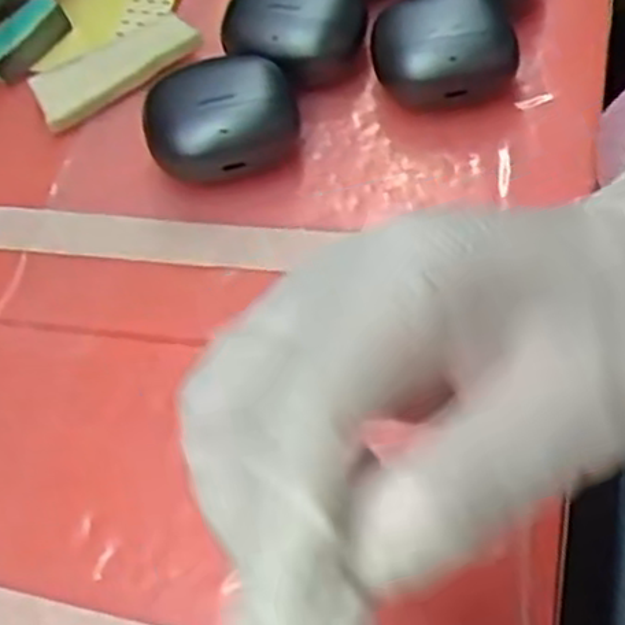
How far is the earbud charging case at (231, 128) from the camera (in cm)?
35.2
